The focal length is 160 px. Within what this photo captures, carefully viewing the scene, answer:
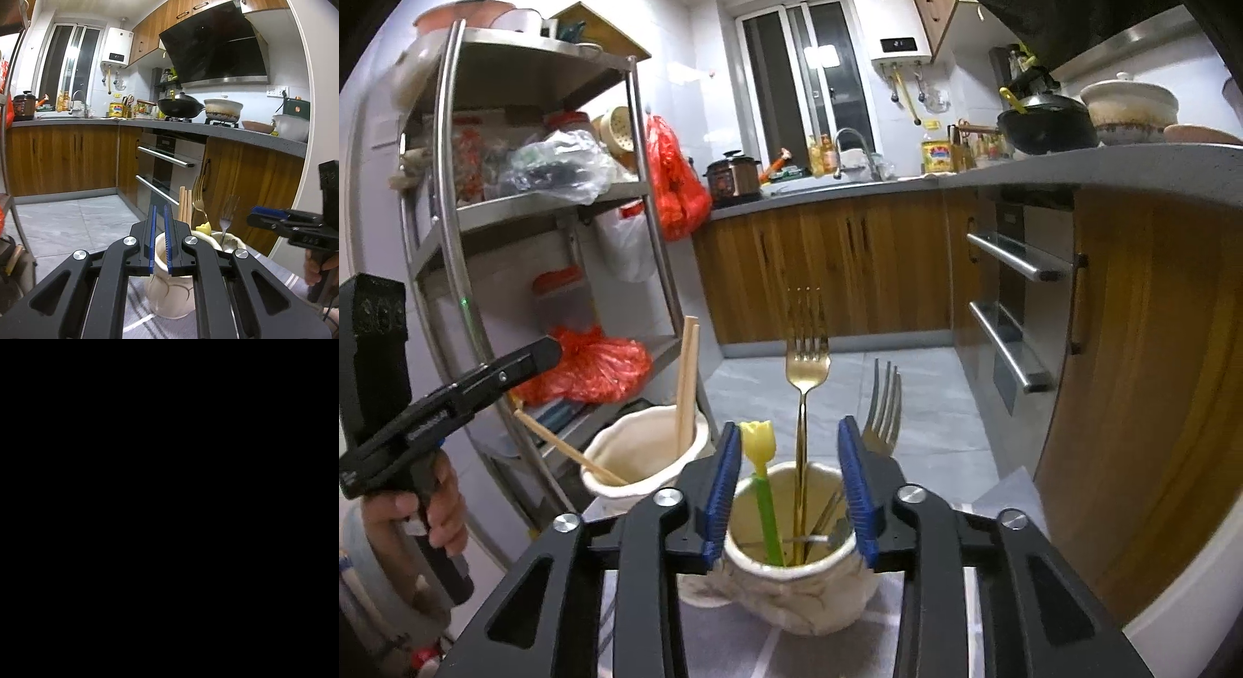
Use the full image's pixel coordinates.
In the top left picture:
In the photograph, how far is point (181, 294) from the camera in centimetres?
13.4

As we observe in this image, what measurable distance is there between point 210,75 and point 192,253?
4.558 feet

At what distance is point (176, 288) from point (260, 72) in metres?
1.188

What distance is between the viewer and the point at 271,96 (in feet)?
2.790

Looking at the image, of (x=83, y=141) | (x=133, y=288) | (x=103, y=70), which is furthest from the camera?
(x=103, y=70)

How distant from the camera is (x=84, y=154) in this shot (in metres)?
1.332

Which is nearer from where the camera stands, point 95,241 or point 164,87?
point 95,241

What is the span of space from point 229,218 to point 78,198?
5.018 feet

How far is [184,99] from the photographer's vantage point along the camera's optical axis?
1.057 m

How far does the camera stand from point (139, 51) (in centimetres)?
144.9

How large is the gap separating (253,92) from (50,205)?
6.417 ft

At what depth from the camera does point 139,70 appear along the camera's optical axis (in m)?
1.690

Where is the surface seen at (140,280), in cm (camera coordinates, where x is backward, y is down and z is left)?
(-23.0, 19.6, 4.8)

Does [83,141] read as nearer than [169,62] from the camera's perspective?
Yes

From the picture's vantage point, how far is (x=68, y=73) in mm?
1479

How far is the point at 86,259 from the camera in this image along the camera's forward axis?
61 millimetres

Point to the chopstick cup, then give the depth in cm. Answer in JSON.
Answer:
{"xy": [169, 291], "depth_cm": 13.7}

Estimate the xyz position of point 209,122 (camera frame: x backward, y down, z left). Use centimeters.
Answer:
(-95.7, -28.8, -25.3)
